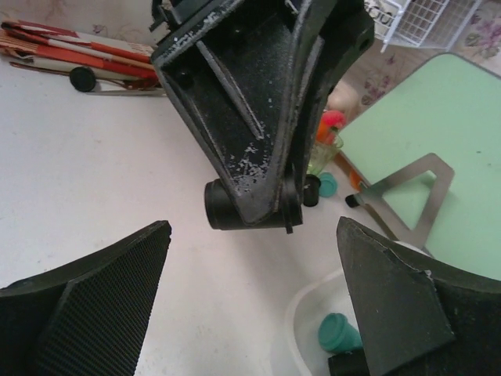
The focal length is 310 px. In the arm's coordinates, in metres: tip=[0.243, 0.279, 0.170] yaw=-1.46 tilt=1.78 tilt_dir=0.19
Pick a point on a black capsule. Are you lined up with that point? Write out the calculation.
Black capsule: at (220, 207)
Spot straight below the gripper: (241, 227)
Offset right in the image ~ -0.013 m
Offset up in the image ~ -0.002 m
Image right, in the arm's axes = (cos(yaw), sin(yaw)) = (cos(-1.46), sin(-1.46)) = (0.111, -0.994)
Image up, in the arm's axes = (-sin(yaw), cos(yaw)) = (0.994, 0.111)
Move = offset right * image right + offset up * image up = -0.013 * (0.111, -0.994) + (-0.002) * (0.994, 0.111) = (-0.003, 0.013) m
Target = tip + move = (0.243, 0.279) + (-0.003, 0.013) = (0.240, 0.292) m
Length of the move = sqrt((-0.003)**2 + 0.013**2) = 0.013 m
Lined up (within 0.02 m)? 0.013 < 0.02, so yes
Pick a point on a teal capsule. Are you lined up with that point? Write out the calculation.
Teal capsule: at (338, 333)
Spot straight below the gripper: (241, 227)
Offset right in the image ~ 0.139 m
Offset up in the image ~ 0.037 m, ignoring height (the point only appears below the landing spot because of the viewpoint)
Image right, in the arm's axes = (cos(yaw), sin(yaw)) = (cos(-1.46), sin(-1.46)) = (0.111, -0.994)
Image up, in the arm's axes = (-sin(yaw), cos(yaw)) = (0.994, 0.111)
Move = offset right * image right + offset up * image up = 0.139 * (0.111, -0.994) + 0.037 * (0.994, 0.111) = (0.052, -0.134) m
Target = tip + move = (0.243, 0.279) + (0.052, -0.134) = (0.295, 0.145) m
Length of the move = sqrt(0.052**2 + (-0.134)**2) = 0.144 m
Lined up (within 0.02 m)? 0.144 >= 0.02, so no
